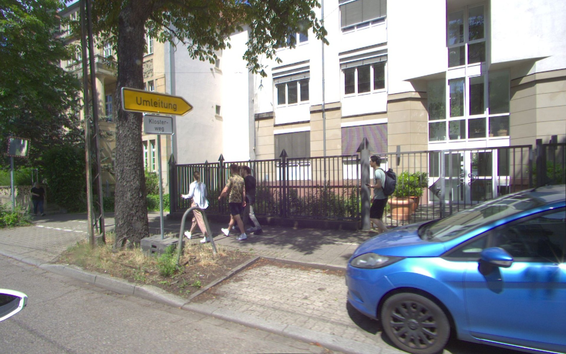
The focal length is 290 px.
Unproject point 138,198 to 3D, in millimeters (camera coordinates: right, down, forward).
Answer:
(-2898, 311, 5797)

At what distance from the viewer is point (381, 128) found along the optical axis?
43.2 ft

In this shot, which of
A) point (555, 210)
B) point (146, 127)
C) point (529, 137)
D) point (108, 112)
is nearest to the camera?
point (555, 210)

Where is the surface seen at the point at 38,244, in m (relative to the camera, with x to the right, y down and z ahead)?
(-6.39, 1.56, 7.55)

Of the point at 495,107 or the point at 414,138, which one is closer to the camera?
the point at 414,138

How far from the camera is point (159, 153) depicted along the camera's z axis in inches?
798

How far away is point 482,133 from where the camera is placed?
1398 cm

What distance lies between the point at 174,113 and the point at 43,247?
5064 millimetres

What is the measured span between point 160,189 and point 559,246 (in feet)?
67.5

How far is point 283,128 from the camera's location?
50.8 ft

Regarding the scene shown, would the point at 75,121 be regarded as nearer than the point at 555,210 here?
No

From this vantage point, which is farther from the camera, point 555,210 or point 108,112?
point 108,112

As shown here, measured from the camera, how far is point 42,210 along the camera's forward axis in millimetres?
13937

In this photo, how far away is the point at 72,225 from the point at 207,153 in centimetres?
1359

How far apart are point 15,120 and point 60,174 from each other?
4.09 m

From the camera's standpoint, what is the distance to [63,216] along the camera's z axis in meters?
13.1

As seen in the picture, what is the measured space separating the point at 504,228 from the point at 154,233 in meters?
8.13

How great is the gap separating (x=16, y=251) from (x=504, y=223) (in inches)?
374

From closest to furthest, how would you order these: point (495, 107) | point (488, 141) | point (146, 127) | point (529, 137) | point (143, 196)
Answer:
point (146, 127) < point (143, 196) < point (529, 137) < point (488, 141) < point (495, 107)

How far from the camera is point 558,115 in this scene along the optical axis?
10.2 metres

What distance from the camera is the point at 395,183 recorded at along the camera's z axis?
5915mm

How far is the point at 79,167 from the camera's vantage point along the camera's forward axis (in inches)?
570

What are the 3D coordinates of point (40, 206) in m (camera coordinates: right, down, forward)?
(-11.74, 1.13, 14.01)
